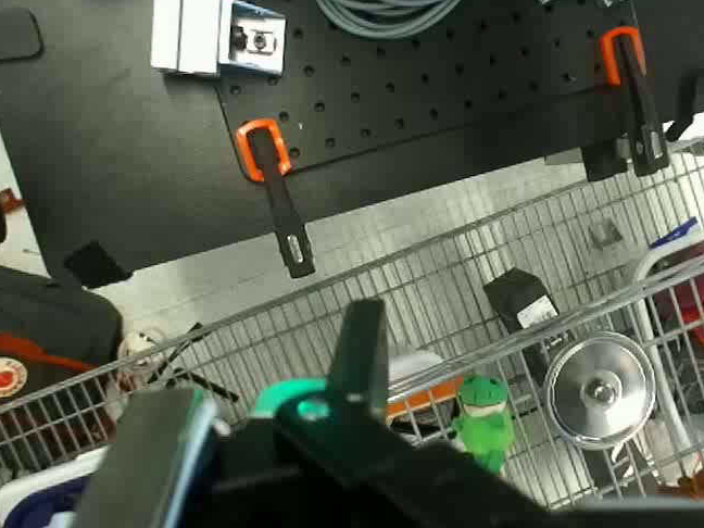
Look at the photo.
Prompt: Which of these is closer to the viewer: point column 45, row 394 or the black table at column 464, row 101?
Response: the black table at column 464, row 101

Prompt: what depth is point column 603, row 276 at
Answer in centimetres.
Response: 131.7 cm

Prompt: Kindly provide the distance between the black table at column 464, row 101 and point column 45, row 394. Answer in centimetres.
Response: 89.6 cm

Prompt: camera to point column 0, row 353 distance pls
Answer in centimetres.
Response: 121.6 cm

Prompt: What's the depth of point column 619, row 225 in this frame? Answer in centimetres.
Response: 131.7 cm

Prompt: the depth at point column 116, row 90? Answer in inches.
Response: 22.4 in

